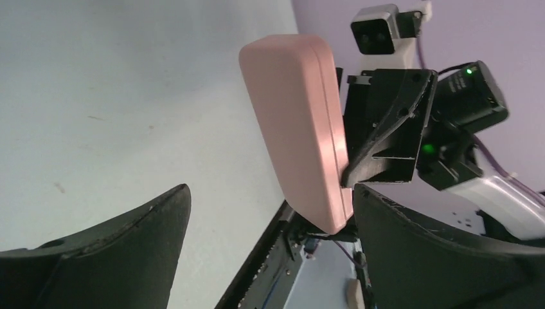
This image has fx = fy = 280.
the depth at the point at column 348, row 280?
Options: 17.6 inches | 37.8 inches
37.8 inches
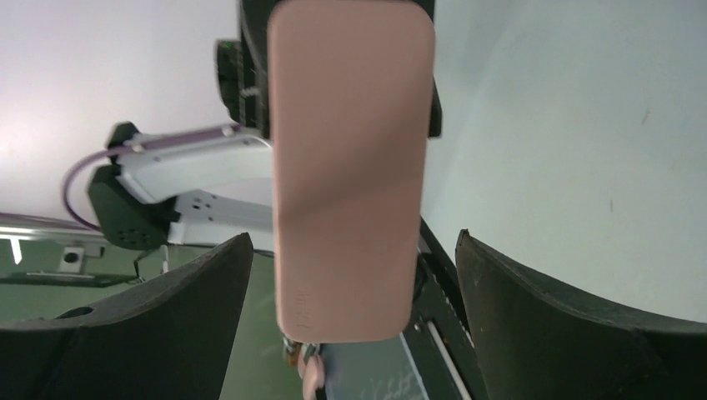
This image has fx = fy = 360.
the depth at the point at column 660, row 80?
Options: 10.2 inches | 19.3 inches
10.2 inches
